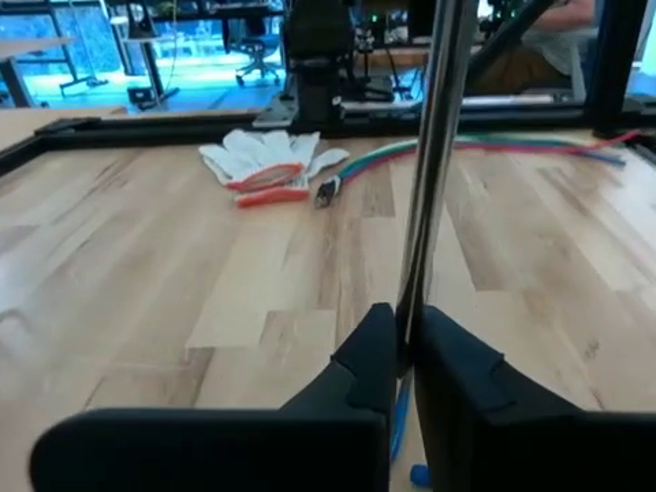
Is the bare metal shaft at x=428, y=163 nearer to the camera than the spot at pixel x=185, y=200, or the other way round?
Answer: the bare metal shaft at x=428, y=163
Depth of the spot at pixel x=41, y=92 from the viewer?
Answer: 3.66 m
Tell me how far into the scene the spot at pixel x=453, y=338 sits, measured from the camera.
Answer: 0.08 m
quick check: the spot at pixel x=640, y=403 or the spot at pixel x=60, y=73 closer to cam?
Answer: the spot at pixel x=640, y=403
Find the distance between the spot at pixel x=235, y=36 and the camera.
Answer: 3.74 m
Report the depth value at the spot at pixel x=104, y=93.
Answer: 3.75 m
